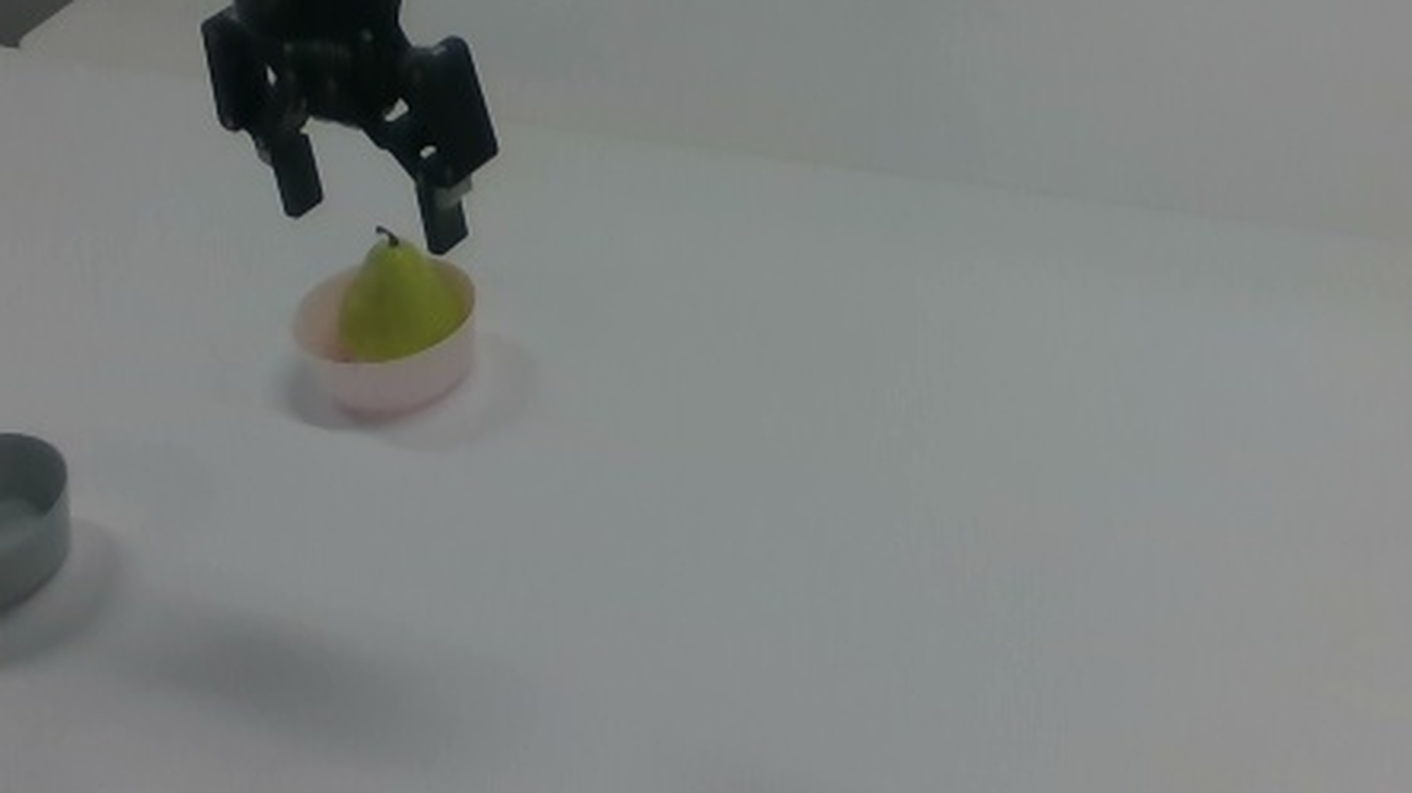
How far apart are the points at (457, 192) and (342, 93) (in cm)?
6.9
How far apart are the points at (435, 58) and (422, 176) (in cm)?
5.9
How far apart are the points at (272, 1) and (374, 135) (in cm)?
7.6
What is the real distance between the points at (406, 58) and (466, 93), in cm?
3.0
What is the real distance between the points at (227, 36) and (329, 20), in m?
0.090
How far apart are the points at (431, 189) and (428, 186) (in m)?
0.008
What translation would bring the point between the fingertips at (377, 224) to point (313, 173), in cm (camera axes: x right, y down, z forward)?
-3.4, -2.5, 2.2
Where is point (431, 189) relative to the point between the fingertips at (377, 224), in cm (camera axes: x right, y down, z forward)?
3.0, -1.5, -4.9
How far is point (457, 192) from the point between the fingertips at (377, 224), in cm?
6.2
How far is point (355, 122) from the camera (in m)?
0.860
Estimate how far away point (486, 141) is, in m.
0.855
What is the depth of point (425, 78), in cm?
82.5
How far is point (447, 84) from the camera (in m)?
0.833
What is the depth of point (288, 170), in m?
0.925
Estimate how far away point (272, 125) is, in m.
0.906
